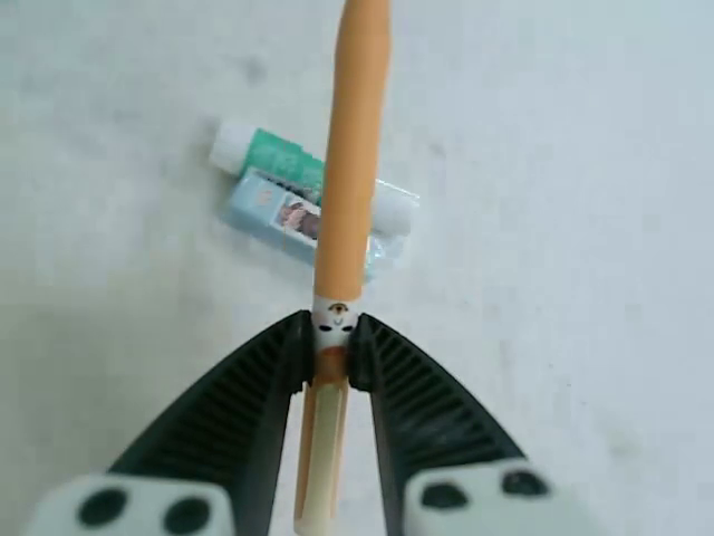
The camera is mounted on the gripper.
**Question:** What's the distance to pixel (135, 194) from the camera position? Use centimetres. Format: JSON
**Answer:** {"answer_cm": 19.0}

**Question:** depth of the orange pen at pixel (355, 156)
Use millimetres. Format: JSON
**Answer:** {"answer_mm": 109}

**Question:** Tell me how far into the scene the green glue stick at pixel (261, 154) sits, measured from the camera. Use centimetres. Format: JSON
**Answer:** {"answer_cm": 19.1}

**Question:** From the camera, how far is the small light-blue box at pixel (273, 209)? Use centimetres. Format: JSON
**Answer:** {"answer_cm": 18.5}

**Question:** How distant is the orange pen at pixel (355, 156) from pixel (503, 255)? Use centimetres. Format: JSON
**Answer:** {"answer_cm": 14.0}

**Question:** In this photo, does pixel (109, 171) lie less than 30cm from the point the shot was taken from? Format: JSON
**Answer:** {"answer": true}

